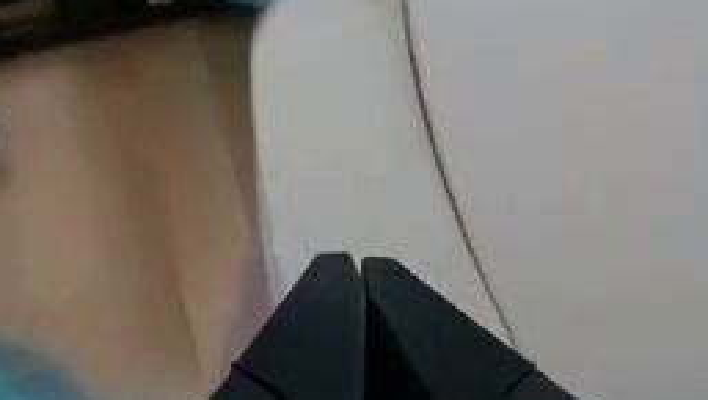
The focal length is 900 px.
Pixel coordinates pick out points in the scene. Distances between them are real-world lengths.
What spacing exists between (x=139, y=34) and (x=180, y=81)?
0.183ft

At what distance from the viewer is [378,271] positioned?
100 millimetres

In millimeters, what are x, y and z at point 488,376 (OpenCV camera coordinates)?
(11, 14, 75)

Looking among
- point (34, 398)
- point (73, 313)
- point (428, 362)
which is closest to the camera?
point (428, 362)

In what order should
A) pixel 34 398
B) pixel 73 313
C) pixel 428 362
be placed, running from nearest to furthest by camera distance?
1. pixel 428 362
2. pixel 34 398
3. pixel 73 313

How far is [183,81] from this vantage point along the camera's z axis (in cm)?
57.5

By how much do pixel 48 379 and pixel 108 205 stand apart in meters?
0.140

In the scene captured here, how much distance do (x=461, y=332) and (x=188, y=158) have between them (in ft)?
1.548

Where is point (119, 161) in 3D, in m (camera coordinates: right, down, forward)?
(-0.145, -0.024, 0.538)

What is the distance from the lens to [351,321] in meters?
0.085

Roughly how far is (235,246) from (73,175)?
11.6 cm

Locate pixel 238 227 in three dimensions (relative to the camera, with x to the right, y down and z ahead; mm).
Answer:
(-68, 16, 512)

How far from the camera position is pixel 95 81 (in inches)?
22.63

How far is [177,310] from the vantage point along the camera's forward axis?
0.482 meters

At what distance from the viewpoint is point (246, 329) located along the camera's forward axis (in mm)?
476

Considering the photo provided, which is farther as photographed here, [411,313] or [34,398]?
[34,398]

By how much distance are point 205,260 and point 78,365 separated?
8.9 cm

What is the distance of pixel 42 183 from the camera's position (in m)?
0.528

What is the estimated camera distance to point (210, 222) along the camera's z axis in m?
0.515

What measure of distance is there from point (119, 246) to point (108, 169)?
5.7cm

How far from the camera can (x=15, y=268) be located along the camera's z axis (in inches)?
19.45

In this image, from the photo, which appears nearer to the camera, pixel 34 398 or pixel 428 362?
pixel 428 362
